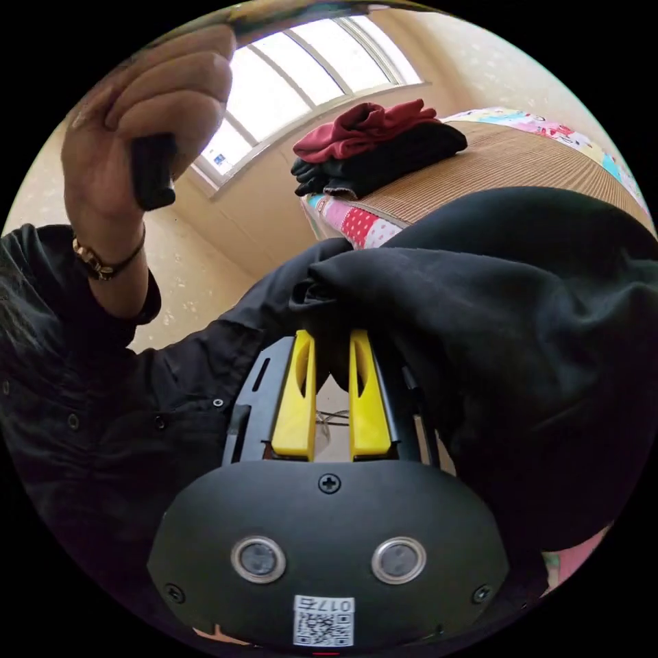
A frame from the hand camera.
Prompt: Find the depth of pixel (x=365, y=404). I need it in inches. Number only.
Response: 2.9

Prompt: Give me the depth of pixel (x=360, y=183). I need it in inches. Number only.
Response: 16.4

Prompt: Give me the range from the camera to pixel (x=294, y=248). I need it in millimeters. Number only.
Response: 1720

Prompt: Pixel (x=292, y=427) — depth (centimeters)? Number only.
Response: 6.6

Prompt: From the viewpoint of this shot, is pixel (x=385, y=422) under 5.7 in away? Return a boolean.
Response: true

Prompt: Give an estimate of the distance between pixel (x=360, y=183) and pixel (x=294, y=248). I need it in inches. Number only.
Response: 56.6

